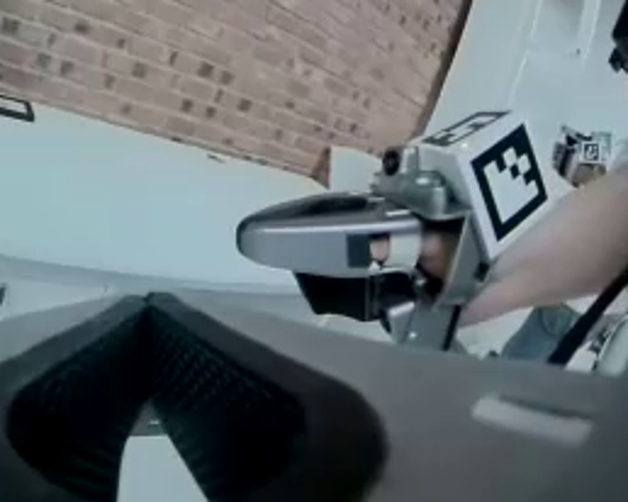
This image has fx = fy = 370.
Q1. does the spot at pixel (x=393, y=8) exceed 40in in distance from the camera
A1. yep

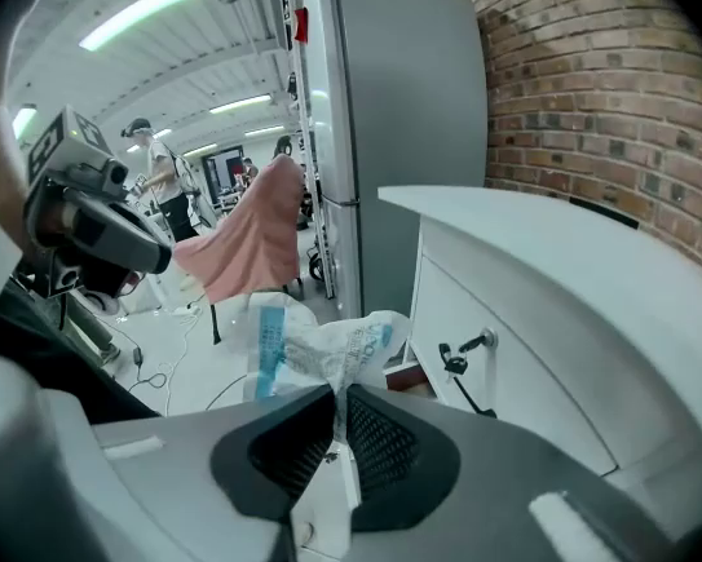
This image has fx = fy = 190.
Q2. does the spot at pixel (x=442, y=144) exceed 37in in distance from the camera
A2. nope

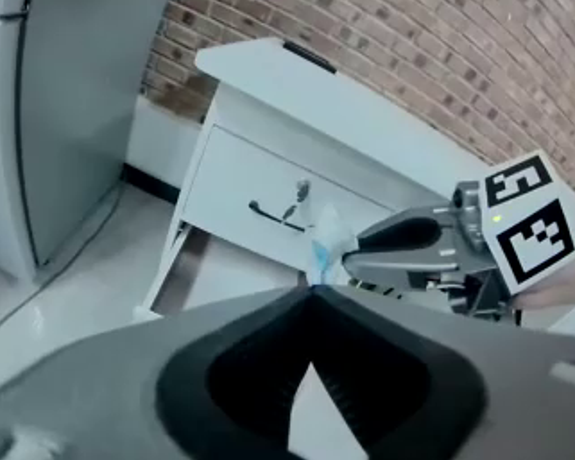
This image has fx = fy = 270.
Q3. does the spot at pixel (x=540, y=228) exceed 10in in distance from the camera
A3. nope

